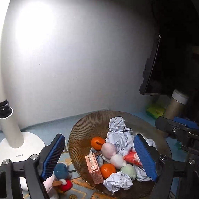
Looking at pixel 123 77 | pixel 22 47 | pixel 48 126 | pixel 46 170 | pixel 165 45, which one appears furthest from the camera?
pixel 123 77

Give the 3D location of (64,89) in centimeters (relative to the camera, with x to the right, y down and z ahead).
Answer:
(-9.7, -3.0, 29.2)

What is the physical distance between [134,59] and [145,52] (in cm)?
7.2

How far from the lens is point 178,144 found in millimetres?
339

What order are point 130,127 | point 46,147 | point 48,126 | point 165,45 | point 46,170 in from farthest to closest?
point 130,127 > point 48,126 > point 165,45 > point 46,147 > point 46,170

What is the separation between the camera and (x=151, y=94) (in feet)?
1.027

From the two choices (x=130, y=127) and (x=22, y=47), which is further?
(x=130, y=127)

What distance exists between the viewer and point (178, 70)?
0.295m

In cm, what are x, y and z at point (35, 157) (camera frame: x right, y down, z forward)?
(-5.2, 4.6, 6.7)

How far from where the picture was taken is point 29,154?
20.1cm

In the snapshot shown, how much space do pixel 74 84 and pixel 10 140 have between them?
235 millimetres

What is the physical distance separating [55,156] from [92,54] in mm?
268

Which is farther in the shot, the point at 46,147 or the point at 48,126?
the point at 48,126

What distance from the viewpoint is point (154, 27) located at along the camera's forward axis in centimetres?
32.4

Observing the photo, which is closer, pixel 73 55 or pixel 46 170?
pixel 46 170

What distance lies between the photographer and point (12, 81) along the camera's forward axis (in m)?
0.204

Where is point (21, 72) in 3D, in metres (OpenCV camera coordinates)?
(-0.193, -0.070, 0.209)

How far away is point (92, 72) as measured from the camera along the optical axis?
0.309m

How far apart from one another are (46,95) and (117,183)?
27.0cm

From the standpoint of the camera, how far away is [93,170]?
0.531 ft

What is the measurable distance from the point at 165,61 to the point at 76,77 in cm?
26.6

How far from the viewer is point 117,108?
1.443 ft

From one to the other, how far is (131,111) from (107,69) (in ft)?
0.873
